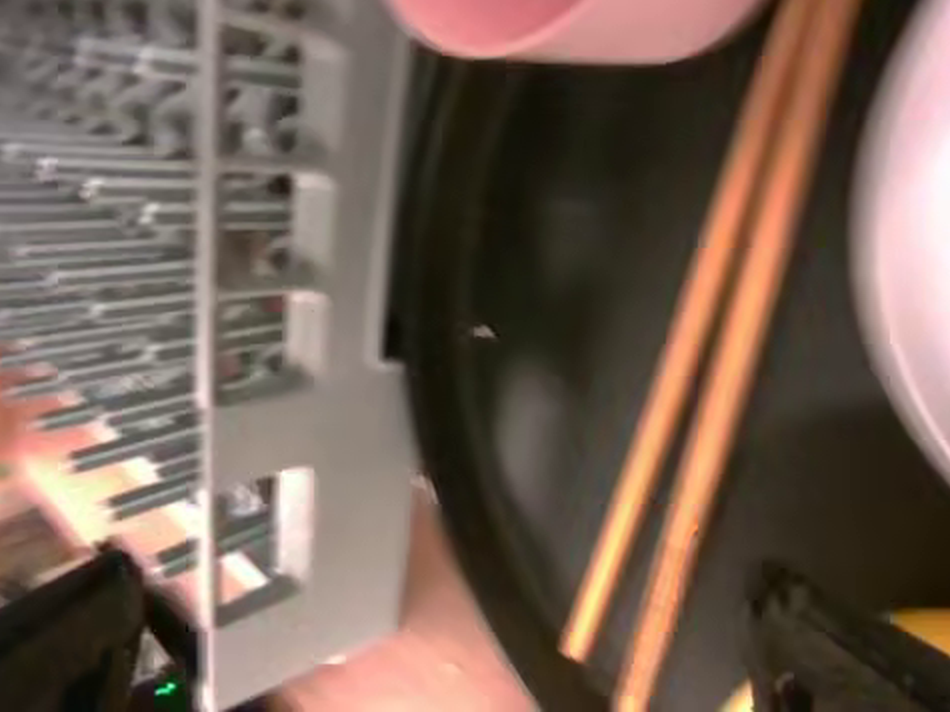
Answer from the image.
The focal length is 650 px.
Tell me which way, left or right, the TCP should go for the chopsticks at (725, 377).
A. right B. left
A

How far does the hand have to reach forward to get level with the chopsticks at (725, 377)?
A. 9.6 centimetres B. 14.4 centimetres
A

